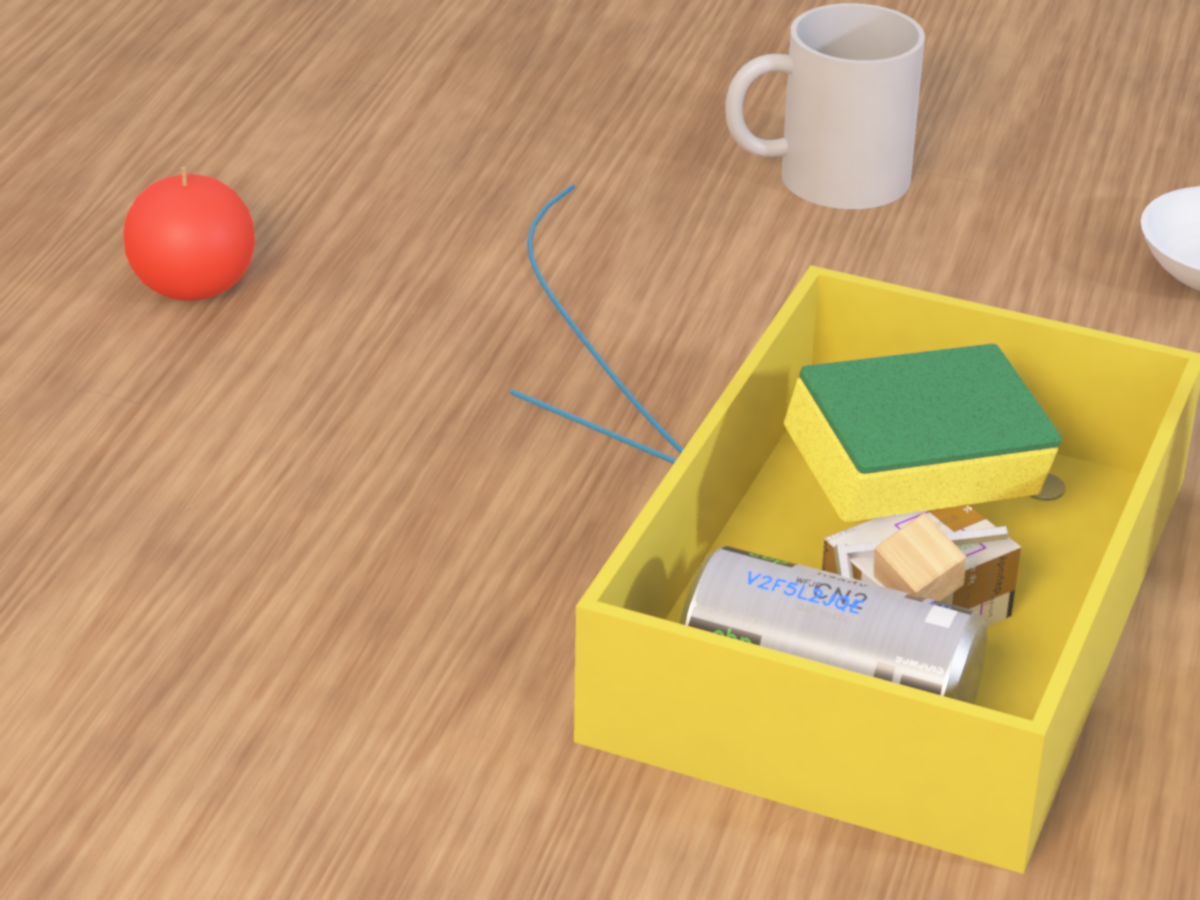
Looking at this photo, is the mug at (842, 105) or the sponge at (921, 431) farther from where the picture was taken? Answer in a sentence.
The farther one is the mug.
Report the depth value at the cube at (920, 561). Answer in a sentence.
The camera is 1133 millimetres from the cube at (920, 561).
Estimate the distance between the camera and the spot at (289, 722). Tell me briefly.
1143 millimetres, roughly.
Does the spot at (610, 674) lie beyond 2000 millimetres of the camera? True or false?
false
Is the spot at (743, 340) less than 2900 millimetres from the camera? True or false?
true
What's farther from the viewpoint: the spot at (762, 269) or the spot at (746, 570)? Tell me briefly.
the spot at (762, 269)
